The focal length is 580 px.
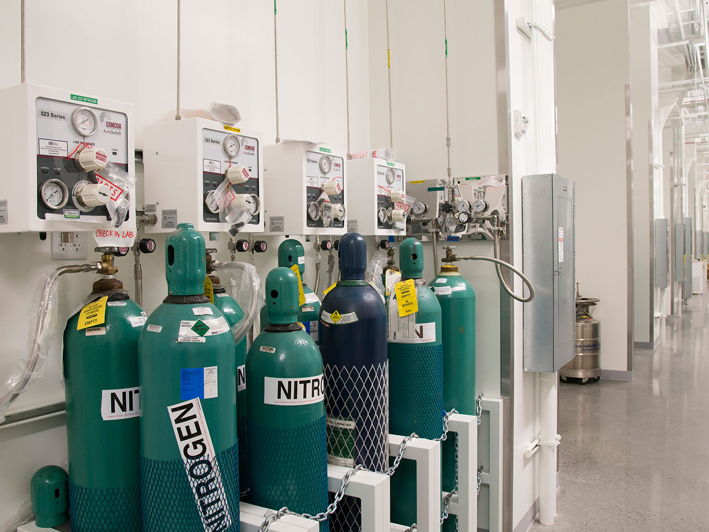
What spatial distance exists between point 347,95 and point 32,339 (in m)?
1.79

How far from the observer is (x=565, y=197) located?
2.72 metres

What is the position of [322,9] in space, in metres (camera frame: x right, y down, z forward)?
(-0.14, -1.12, 2.51)

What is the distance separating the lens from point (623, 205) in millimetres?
5329

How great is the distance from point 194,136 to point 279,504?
939mm

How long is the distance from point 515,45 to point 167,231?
5.98 ft

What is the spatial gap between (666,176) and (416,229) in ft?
26.9

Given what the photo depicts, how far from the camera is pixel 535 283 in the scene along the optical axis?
2598mm

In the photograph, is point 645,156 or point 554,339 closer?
point 554,339

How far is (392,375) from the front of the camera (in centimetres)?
197

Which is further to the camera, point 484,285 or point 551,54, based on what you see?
point 551,54

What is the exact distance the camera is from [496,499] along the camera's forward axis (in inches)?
91.9

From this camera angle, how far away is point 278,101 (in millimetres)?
2210

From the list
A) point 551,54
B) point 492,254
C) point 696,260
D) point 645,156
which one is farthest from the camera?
point 696,260

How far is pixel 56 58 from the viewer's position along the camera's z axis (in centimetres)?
144

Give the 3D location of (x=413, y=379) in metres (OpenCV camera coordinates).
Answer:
(0.20, 0.38, 1.95)

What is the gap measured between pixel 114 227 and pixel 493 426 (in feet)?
5.66

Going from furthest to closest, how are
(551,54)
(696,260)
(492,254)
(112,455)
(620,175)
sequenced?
(696,260) > (620,175) > (551,54) > (492,254) > (112,455)

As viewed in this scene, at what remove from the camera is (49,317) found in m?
1.26

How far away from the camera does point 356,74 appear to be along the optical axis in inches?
108

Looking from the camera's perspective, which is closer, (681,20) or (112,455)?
(112,455)

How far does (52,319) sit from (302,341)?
567 millimetres

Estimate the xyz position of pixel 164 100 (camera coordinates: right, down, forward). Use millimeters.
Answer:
(-581, -504, 1732)
